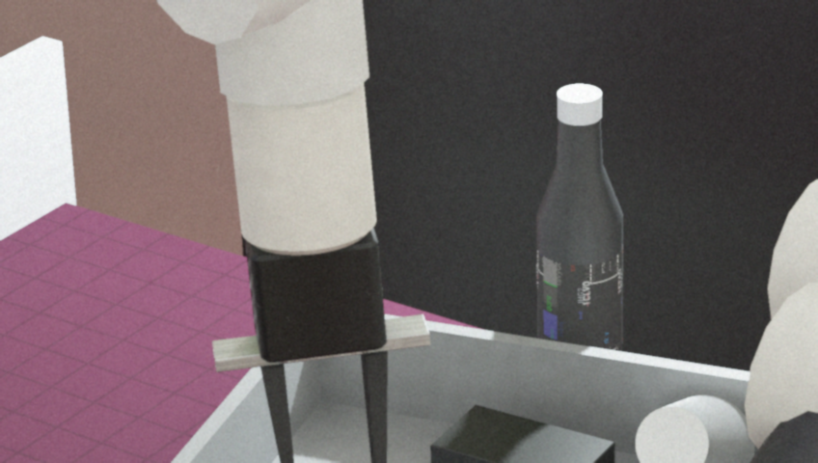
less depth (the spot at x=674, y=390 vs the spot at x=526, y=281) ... The spot at x=674, y=390
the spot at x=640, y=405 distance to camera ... 2.00 meters
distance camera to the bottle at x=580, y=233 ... 2.02 meters
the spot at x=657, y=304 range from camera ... 2.41 meters
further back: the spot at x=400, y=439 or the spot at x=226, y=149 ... The spot at x=226, y=149
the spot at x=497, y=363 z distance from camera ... 2.03 meters
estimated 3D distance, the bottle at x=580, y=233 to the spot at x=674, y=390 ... 0.13 meters
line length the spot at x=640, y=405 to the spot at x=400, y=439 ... 0.17 meters
